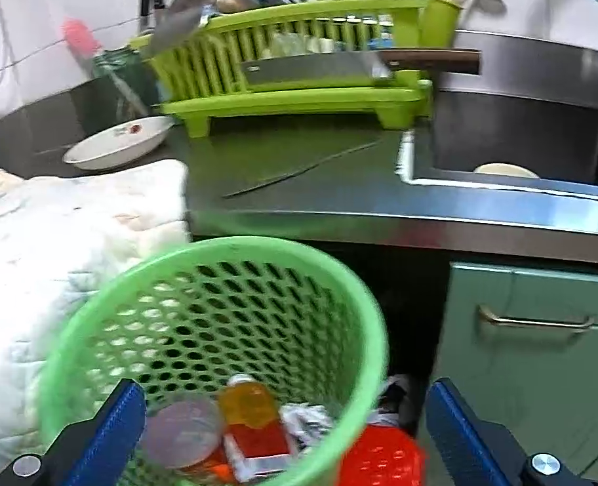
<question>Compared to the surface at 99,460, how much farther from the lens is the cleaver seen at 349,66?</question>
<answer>Approximately 15.2 in.</answer>
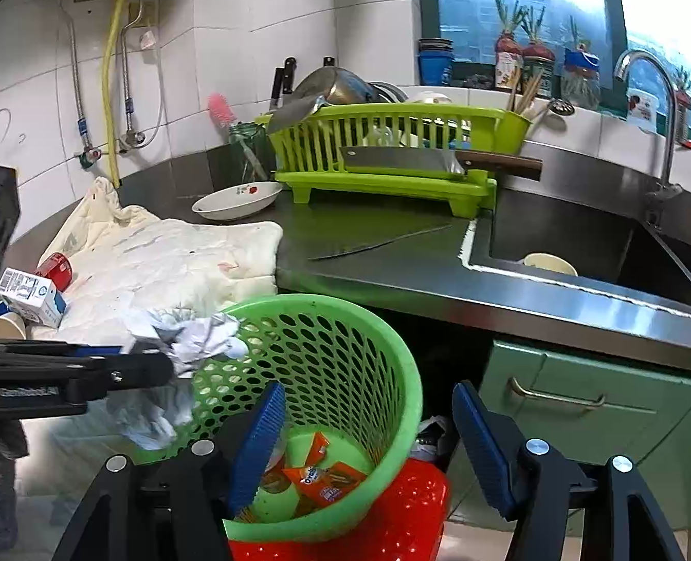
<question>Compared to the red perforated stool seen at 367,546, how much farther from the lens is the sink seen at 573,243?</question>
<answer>Approximately 11.5 in.</answer>
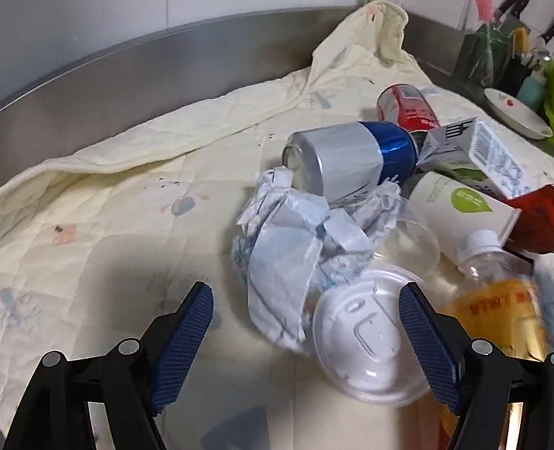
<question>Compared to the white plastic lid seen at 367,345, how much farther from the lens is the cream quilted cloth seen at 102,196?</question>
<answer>Approximately 2.8 in.</answer>
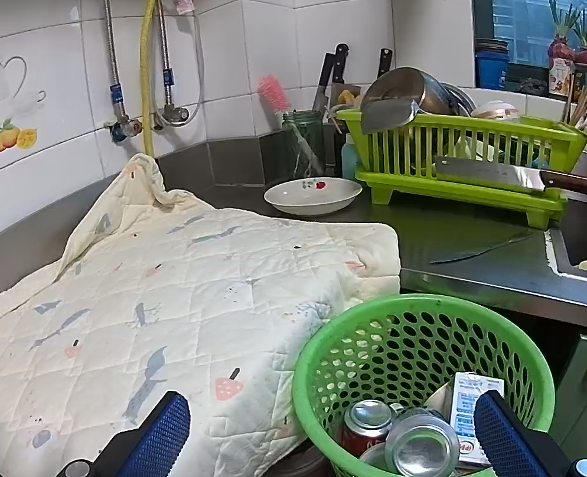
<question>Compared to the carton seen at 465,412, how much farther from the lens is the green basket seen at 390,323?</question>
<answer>Approximately 4.5 in.</answer>
